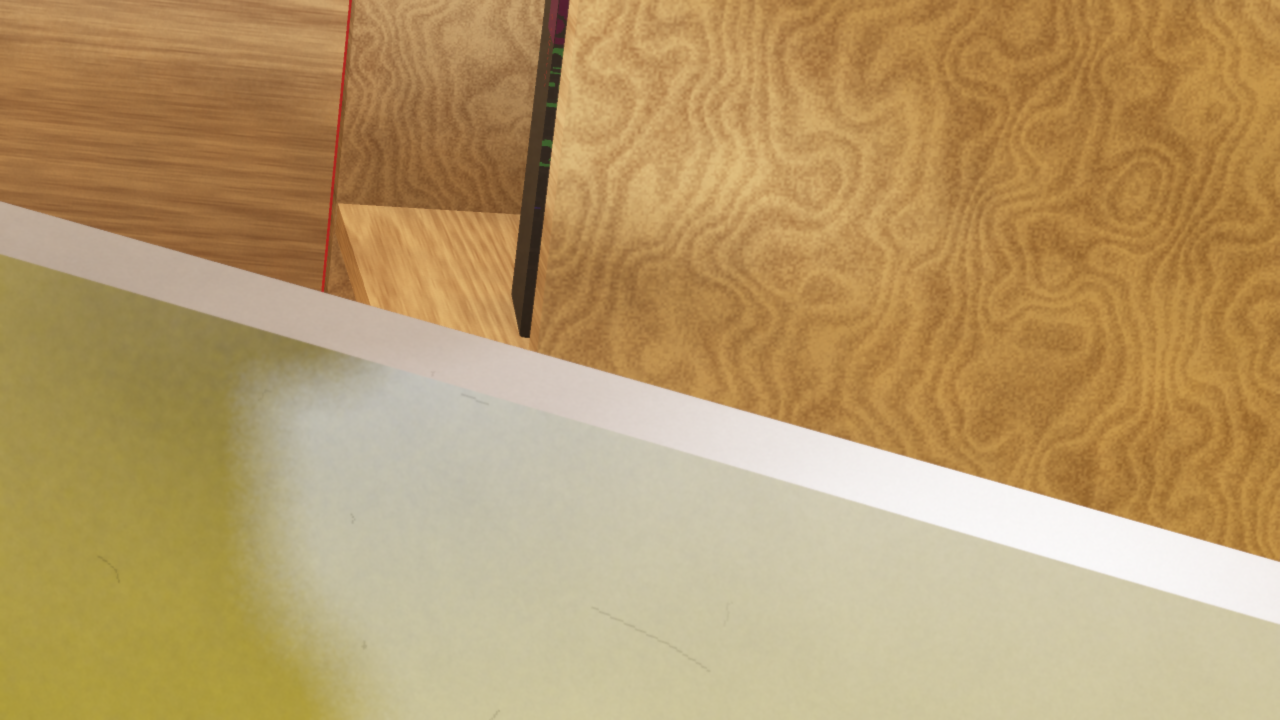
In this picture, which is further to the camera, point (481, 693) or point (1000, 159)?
point (1000, 159)

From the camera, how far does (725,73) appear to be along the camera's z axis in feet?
2.368

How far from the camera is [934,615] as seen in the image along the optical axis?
1.441 ft

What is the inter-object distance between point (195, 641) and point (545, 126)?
19.45 inches

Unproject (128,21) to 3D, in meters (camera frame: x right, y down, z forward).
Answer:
(-0.161, -0.107, 1.076)

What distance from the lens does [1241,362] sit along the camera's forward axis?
2.521 ft

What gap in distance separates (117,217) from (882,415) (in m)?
0.411

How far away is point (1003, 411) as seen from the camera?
0.762 metres

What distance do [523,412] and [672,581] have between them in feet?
0.099

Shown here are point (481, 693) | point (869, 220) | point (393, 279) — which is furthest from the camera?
point (393, 279)

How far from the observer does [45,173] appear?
3.580ft

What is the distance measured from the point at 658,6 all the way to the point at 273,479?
0.258 m

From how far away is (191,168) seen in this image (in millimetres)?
1094

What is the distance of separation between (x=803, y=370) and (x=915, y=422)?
29 millimetres

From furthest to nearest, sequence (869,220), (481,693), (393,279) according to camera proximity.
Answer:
(393,279)
(869,220)
(481,693)

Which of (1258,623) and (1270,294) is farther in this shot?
(1270,294)

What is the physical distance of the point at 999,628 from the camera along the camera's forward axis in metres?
0.435

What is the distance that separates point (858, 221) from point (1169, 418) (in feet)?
0.294

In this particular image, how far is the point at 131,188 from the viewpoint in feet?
3.592

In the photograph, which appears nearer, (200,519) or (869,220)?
(200,519)

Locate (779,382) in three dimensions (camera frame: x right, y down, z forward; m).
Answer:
(0.031, 0.005, 0.749)

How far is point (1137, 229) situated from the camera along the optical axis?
0.752 m

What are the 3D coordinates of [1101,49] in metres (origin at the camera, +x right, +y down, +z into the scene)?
(0.100, -0.067, 0.735)
